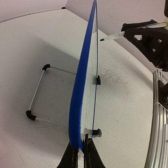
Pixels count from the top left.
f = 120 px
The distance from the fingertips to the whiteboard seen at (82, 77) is 2.3 inches.
